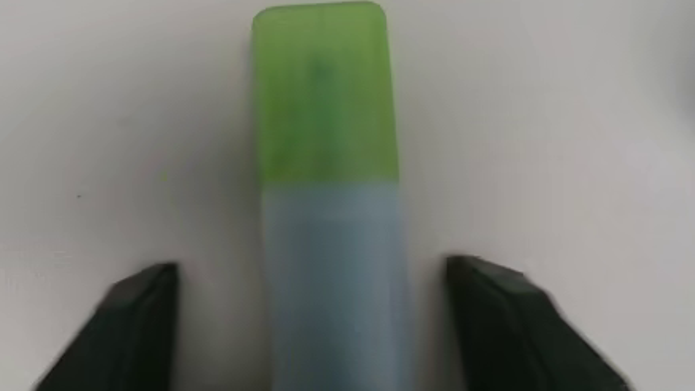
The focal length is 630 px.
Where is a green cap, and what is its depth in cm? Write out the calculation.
Location: (323, 83)
Opposite edges: (319, 5), (329, 181)
Size in the image = √((329 - 319)² + (181 - 5)²) = 176 px
True size ≈ 3.4 cm
Distance = focal length · true size / size in the image = 630 · 3.4 / 176 = 12.2 cm
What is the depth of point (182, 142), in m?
0.125
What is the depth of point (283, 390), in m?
0.103
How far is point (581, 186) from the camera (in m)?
0.122
